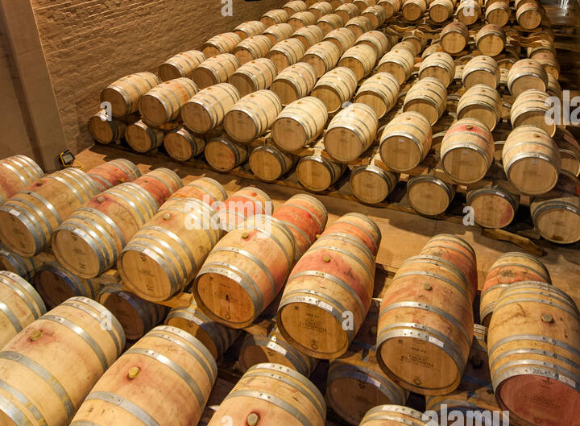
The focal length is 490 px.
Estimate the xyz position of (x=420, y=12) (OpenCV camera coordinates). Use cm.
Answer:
(321, -502, 1339)

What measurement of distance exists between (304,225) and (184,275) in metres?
1.25

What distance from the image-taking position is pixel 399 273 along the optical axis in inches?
153

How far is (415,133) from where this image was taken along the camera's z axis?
650cm

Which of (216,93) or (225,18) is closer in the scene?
(216,93)

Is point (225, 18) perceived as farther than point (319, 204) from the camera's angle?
Yes

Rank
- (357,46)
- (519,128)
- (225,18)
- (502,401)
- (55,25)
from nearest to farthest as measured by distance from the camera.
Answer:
(502,401) < (519,128) < (55,25) < (357,46) < (225,18)

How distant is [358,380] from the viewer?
12.0ft

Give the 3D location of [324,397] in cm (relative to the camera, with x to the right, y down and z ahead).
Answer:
(27, 153, 396)

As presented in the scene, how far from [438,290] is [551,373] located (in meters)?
0.85

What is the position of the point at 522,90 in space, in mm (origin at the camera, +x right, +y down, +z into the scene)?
(3460, -1812, 8109)

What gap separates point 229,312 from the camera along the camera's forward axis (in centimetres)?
387

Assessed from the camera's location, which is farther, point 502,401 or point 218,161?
point 218,161

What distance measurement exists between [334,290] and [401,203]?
390 centimetres

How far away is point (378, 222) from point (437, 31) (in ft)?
26.0

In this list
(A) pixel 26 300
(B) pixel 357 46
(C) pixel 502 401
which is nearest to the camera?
(C) pixel 502 401

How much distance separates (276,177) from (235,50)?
12.1 ft

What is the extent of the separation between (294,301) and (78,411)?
1.62 m

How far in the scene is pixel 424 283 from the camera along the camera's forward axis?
11.6 feet

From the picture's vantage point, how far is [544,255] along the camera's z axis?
6229 millimetres

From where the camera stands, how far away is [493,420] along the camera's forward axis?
331cm

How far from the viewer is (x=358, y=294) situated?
12.1ft

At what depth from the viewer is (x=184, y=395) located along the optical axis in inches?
118
